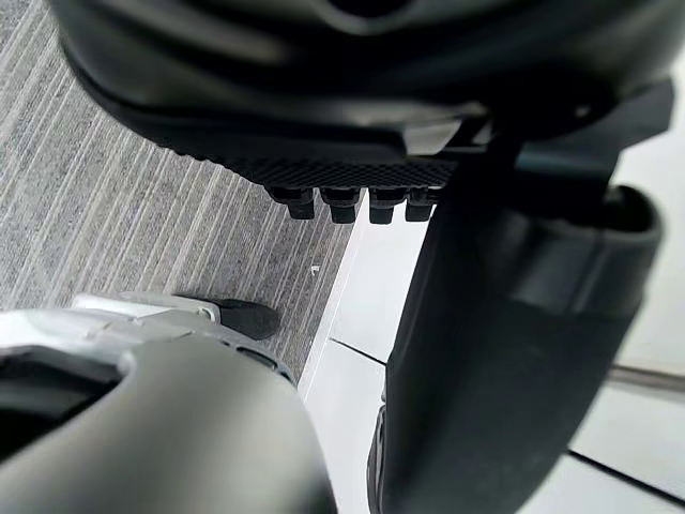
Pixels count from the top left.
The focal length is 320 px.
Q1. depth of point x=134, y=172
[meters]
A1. Roughly 0.557 meters.

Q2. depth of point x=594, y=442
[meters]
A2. It's 0.126 meters away.

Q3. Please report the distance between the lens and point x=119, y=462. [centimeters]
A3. Somewhere near 8.0 centimeters.

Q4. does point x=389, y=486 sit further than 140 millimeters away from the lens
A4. No.

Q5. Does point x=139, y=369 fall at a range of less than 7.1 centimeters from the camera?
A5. No.

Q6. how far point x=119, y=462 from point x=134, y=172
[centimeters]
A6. 61.8 centimeters

